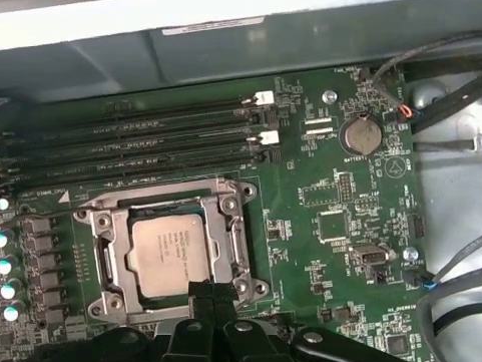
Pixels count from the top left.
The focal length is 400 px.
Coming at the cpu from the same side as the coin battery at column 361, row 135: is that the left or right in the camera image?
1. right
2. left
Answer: 1.
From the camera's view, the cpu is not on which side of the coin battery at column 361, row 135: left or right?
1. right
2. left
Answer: 1.
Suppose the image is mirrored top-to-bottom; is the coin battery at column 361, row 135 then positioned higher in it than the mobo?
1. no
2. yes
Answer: 1.
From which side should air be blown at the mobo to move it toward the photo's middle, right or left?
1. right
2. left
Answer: 1.
